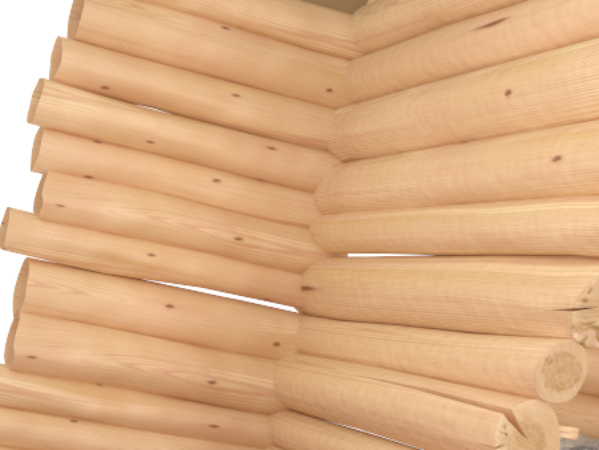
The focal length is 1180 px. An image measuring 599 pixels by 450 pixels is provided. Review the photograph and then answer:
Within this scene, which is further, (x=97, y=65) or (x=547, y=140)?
(x=97, y=65)

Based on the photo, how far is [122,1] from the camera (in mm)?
8966

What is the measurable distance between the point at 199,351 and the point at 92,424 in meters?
1.03

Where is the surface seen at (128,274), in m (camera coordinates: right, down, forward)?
(-1.33, 0.38, 9.09)

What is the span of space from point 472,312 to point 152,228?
110 inches

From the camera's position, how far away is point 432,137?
828 centimetres

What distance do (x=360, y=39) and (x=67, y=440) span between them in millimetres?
3913

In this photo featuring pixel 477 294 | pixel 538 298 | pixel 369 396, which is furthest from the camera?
pixel 369 396

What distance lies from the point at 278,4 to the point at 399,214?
2145 millimetres

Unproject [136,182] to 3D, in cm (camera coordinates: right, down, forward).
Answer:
(-125, -33, 903)

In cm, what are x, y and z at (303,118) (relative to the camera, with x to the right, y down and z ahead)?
(2, -83, 951)

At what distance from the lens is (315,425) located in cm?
880

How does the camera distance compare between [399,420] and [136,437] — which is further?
[136,437]

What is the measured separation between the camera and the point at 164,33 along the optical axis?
9022mm

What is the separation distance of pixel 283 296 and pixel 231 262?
1.74 ft

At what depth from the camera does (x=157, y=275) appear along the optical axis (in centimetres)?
914

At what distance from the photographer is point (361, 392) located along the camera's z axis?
797 cm

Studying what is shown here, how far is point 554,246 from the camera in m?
6.72

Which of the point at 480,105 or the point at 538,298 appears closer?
the point at 538,298

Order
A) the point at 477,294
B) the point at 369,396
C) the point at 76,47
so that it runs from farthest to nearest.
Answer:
the point at 76,47 > the point at 369,396 > the point at 477,294

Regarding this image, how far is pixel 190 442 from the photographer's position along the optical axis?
30.1ft

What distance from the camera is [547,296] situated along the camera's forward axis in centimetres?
669

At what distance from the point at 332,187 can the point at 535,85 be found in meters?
2.50
